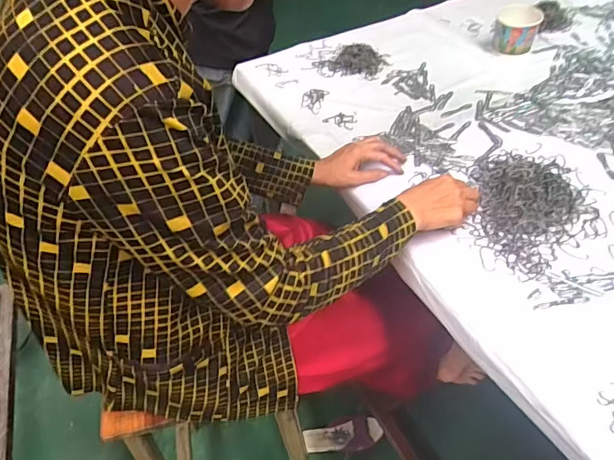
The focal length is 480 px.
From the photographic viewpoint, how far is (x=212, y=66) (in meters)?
1.14

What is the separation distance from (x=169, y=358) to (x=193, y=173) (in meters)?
0.27

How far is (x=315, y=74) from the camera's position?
104.2cm

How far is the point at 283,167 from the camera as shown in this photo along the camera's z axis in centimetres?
75.9

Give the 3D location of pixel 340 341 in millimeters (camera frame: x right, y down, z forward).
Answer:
(53, 176, 753)

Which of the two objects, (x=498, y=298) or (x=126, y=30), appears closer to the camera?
(x=126, y=30)

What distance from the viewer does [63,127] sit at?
34.3 cm

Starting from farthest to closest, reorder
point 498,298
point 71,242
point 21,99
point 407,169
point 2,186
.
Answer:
point 407,169 → point 498,298 → point 71,242 → point 2,186 → point 21,99

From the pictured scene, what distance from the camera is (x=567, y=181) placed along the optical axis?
0.72 meters

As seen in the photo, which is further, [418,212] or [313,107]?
[313,107]

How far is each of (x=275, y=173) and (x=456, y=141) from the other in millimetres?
317

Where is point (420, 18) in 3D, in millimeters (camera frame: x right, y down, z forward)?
(277, -518, 1189)

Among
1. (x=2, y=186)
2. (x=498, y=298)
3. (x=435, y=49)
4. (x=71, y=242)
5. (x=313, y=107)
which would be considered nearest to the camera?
(x=2, y=186)

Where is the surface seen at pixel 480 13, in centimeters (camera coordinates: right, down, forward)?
(41.9, -52.2, 117.3)

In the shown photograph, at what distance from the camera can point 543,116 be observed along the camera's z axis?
2.781 ft

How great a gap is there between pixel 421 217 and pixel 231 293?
0.27 meters

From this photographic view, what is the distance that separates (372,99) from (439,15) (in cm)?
41.5

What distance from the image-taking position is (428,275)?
2.085ft

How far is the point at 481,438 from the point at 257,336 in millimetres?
814

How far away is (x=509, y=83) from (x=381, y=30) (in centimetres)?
37.0

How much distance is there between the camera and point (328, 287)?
0.54 m

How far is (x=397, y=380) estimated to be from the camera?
3.325 ft

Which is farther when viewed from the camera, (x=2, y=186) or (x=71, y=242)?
(x=71, y=242)
